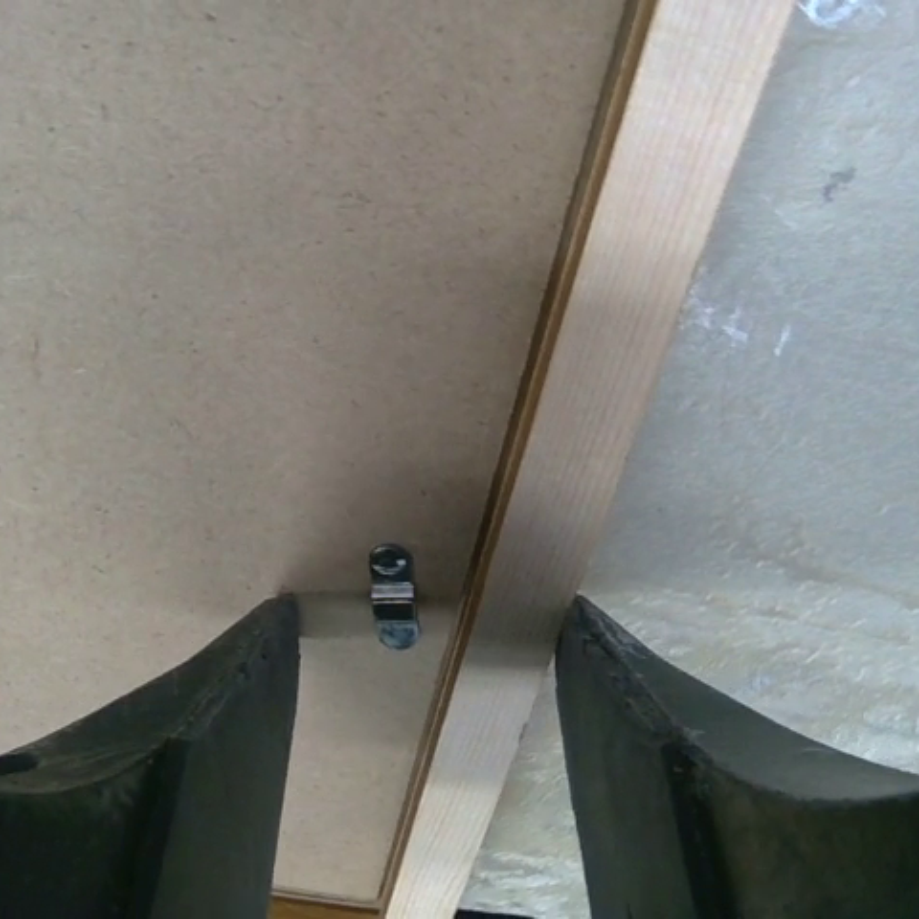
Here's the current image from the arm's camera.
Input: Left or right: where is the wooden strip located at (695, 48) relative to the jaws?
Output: Right
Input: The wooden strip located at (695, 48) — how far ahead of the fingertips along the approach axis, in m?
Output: 0.022 m
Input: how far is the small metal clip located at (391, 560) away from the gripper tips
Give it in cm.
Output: 1.3 cm
